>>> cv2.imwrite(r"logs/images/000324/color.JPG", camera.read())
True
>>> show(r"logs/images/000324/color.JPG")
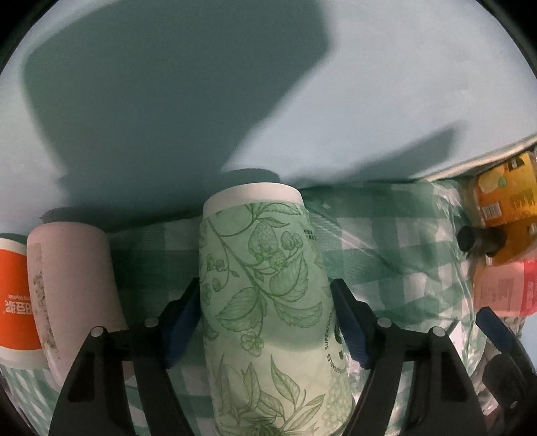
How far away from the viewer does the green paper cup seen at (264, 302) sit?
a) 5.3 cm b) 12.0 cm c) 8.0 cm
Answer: c
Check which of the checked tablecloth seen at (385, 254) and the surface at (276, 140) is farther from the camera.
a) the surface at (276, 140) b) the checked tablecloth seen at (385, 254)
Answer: b
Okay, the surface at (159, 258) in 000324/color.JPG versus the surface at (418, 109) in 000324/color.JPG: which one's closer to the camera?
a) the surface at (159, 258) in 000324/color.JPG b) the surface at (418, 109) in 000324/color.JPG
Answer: b
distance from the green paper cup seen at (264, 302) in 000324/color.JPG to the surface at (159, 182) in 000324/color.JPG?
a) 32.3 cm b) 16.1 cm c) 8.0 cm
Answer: c
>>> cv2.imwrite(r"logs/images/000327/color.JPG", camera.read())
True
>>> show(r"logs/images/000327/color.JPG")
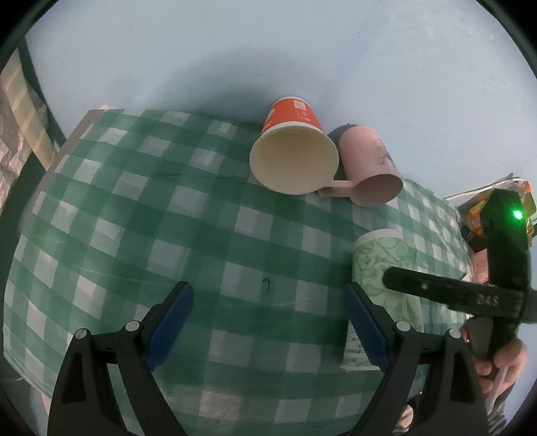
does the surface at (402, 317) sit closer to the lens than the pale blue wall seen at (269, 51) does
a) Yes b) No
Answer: a
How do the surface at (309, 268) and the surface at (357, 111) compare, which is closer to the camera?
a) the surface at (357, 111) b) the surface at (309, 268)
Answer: b
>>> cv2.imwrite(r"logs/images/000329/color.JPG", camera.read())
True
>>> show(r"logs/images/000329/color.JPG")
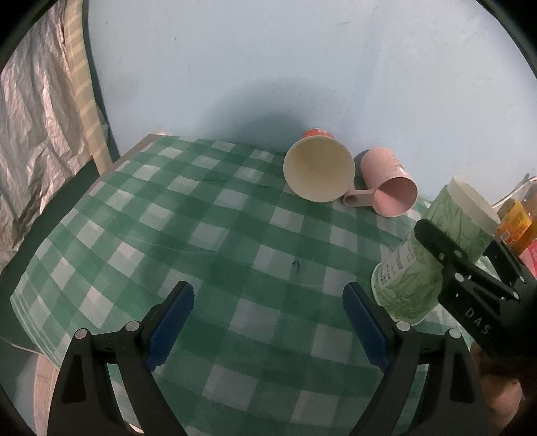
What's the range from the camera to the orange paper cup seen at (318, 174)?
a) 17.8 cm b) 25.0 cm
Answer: b
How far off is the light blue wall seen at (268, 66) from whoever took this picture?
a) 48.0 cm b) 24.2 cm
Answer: b
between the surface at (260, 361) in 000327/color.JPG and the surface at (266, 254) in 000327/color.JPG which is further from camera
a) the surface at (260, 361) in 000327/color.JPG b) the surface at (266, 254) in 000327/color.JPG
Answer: b
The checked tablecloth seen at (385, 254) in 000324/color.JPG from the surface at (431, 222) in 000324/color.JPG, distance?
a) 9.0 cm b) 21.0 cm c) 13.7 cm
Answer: a
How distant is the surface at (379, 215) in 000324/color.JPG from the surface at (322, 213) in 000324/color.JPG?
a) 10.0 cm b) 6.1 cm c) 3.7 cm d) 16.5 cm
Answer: b
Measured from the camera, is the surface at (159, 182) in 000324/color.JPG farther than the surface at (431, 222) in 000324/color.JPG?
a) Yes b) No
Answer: b
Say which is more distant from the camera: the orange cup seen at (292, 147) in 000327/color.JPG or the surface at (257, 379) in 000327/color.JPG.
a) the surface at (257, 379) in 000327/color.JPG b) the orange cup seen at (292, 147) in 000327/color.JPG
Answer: b
